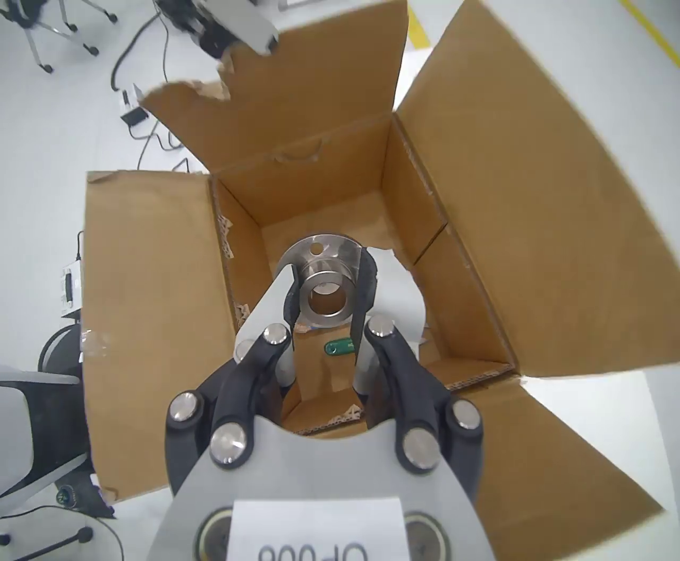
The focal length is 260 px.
Calculate the distance from the open cardboard box at (x=532, y=223) to the metal flange at (x=319, y=257).
A) 27.6 centimeters B) 10.4 centimeters C) 17.0 centimeters
Answer: C
how about the open cardboard box at (x=532, y=223), is it farther than 41 centimeters from the camera
A) No B) Yes
Answer: A
i need the depth for the tool handle at (x=337, y=347)
A) 57.4 centimeters B) 92.0 centimeters C) 147.3 centimeters D) 35.8 centimeters
Answer: D
